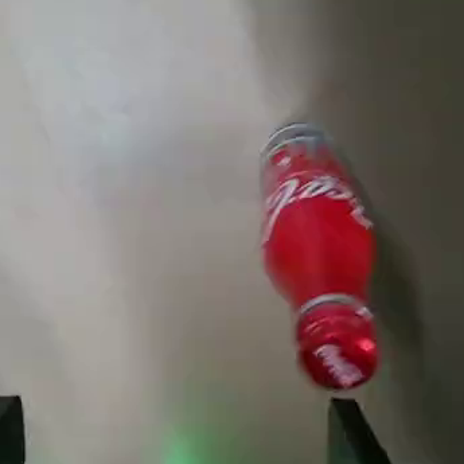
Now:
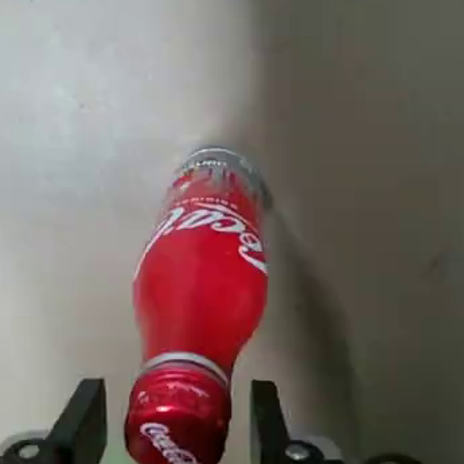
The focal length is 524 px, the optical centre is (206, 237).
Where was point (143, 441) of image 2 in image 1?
[315, 363]
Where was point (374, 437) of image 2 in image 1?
[439, 376]
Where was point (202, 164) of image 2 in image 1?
[294, 140]
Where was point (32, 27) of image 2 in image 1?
[138, 27]
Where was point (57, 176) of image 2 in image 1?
[157, 158]
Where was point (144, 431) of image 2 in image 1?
[317, 354]
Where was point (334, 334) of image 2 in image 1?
[404, 285]
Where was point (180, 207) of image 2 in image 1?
[293, 180]
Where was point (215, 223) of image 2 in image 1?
[330, 192]
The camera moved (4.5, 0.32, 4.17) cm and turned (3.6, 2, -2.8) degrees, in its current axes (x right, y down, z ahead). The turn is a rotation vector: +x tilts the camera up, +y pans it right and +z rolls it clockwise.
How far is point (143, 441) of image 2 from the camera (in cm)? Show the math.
Match in image 1: (315, 363)
Lens distortion: small
Corrected for the turn = (315, 363) rotated by (-3.6, -2, 2.8) degrees = (291, 402)
Disparity in x = 291 - 143 = 148 px
Pixels from centre = 291 - 206 = 85 px
Depth = (focal length × move right - pixels from centre × move ahead) / disparity = (524 × 4.5 - 85 × 4.17) / 148 = (2358 - 354.45) / 148 = 2003.55 / 148 = 13.5 cm
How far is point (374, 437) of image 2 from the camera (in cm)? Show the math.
Match in image 1: (439, 376)
Lens distortion: small
Corrected for the turn = (439, 376) rotated by (-3.6, -2, 2.8) degrees = (414, 420)
Disparity in x = 414 - 374 = 40 px
Pixels from centre = 414 - 206 = 208 px
Depth = (focal length × move right - pixels from centre × move ahead) / disparity = (524 × 4.5 - 208 × 4.17) / 40 = (2358 - 867.36) / 40 = 1490.64 / 40 = 37.3 cm
